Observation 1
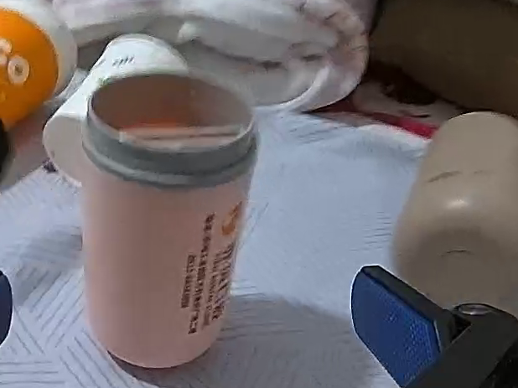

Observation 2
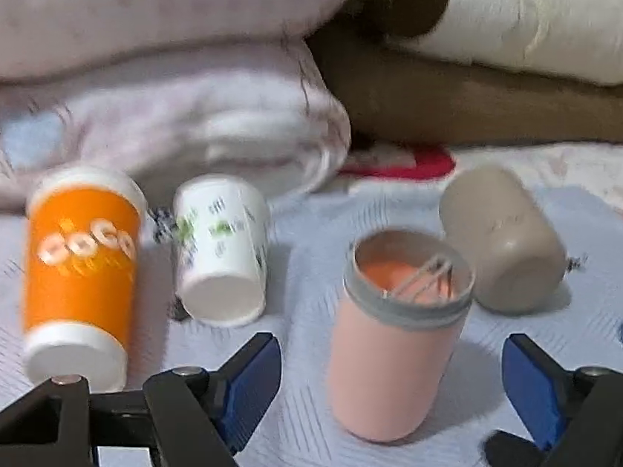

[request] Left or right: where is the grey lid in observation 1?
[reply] Left
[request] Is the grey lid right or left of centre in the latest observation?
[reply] Right
